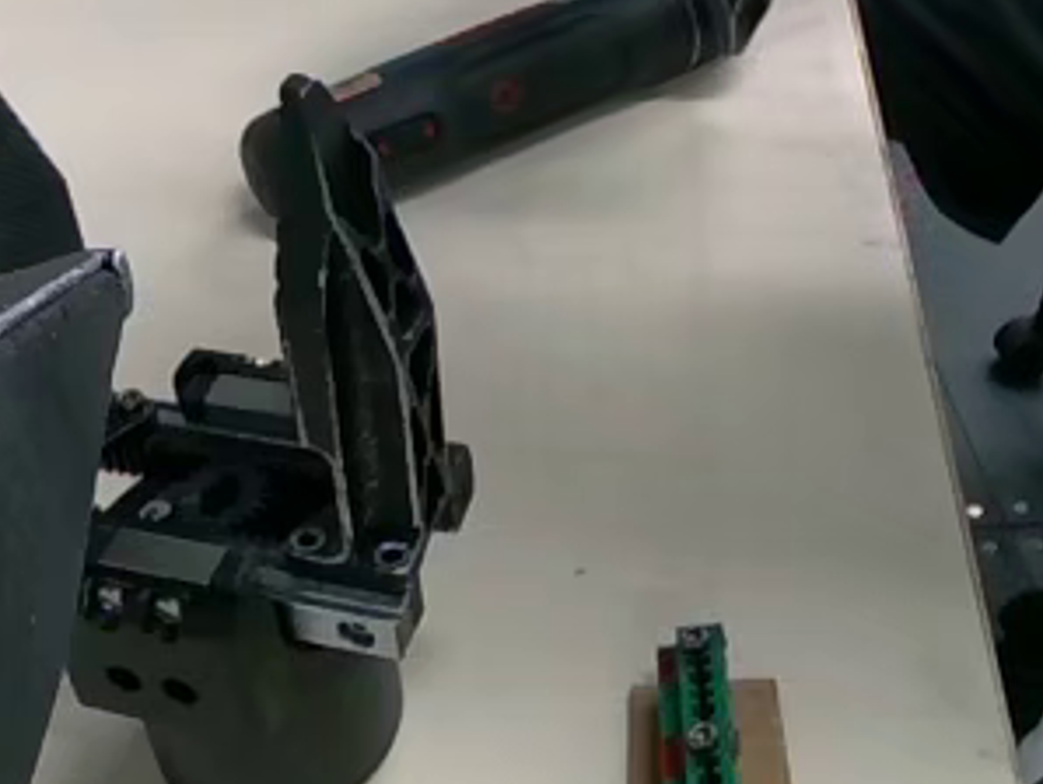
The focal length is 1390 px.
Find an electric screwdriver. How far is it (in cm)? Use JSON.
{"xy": [470, 92], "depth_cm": 38.4}
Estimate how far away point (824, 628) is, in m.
0.267
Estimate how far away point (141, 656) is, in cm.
20.9
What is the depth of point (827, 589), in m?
0.275
